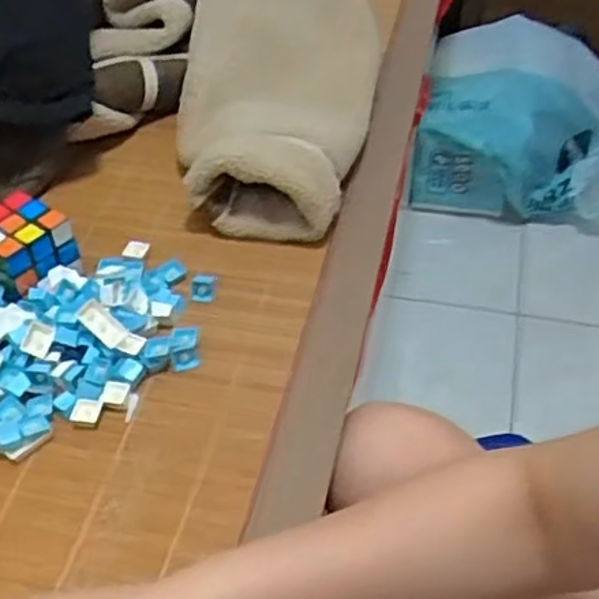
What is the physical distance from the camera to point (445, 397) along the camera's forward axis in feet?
4.07

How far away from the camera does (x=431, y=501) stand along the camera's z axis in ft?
1.32

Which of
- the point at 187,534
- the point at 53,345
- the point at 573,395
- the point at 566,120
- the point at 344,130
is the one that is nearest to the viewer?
the point at 187,534

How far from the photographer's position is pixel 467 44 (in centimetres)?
144.7

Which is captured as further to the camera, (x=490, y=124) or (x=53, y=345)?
(x=490, y=124)

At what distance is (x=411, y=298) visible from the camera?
1280 mm

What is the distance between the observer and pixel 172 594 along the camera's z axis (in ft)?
1.23

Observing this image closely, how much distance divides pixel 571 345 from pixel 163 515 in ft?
2.99

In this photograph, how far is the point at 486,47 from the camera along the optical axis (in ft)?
4.72

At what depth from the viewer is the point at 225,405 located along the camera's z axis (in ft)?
1.81

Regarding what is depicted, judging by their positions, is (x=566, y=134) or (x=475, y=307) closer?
(x=475, y=307)

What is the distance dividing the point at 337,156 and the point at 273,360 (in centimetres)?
21.8

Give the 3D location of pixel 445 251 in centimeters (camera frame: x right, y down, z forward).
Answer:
(25.7, -8.3, 136.2)

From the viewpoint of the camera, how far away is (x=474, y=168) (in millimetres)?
1338

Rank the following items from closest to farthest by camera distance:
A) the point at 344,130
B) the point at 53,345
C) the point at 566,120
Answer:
the point at 53,345 < the point at 344,130 < the point at 566,120

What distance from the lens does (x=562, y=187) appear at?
1.42 metres

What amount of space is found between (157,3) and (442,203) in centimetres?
73.0

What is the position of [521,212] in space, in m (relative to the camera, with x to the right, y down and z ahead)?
(0.402, -0.157, 1.399)

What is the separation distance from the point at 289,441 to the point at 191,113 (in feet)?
1.17

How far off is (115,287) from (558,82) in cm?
111.0

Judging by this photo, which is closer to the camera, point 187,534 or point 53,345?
point 187,534

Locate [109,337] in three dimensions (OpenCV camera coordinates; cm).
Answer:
(-14.0, 2.9, 57.6)

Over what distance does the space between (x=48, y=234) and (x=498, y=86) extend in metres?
1.01
